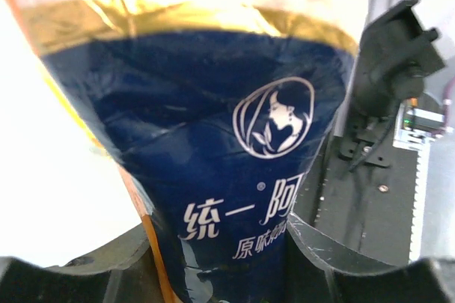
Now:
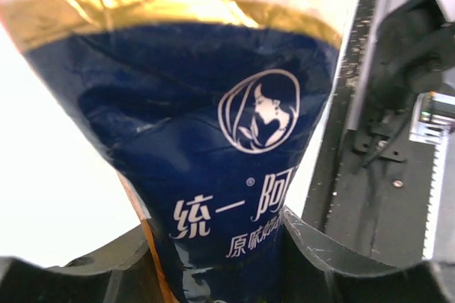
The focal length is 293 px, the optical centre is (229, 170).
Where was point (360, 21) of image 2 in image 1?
hidden
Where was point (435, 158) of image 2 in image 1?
[418, 164]
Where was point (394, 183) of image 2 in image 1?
[380, 188]
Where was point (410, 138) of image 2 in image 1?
[394, 145]
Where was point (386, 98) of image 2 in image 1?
[370, 105]
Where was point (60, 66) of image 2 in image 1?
moved
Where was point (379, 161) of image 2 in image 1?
[365, 166]
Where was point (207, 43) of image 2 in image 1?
moved
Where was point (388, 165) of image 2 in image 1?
[374, 170]
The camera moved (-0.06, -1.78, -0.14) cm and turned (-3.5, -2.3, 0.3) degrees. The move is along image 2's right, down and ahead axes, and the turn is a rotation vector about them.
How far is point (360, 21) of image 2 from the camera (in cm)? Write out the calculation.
Match in image 1: hidden, so can't triangulate
Depth by eye ≈ 48.7 cm
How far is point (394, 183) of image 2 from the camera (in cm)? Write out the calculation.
Match in image 1: (380, 188)
Lens distortion: small
With the camera's turn undone = (380, 188) rotated by (3.5, 2.3, -0.3) degrees = (395, 169)
Shift in y = 169 − 183 = -14 px
Pixels from centre = 169 − 170 = -1 px
Depth = (focal length × move down − pixels from centre × move ahead) ÷ shift = (293 × (-1.78) − (-1) × (-0.14)) ÷ (-14) = (-521.54 − 0.14) ÷ (-14) = -521.68 ÷ (-14) = 37.3 cm
